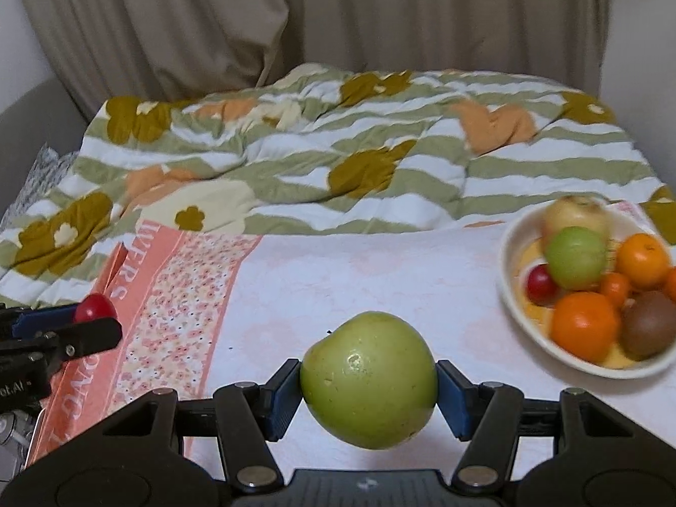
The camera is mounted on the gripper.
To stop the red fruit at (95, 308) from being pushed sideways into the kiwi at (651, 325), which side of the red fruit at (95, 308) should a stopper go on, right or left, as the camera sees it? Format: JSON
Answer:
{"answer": "right"}
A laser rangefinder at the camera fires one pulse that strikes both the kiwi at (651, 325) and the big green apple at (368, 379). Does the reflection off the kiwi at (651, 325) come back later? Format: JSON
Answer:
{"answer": "yes"}
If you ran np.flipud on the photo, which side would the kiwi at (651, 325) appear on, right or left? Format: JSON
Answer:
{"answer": "right"}
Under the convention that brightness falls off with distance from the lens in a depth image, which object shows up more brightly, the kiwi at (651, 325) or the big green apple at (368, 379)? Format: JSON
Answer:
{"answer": "the big green apple"}
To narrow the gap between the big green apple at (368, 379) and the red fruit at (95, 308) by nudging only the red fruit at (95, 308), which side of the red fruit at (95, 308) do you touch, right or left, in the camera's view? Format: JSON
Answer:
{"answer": "left"}
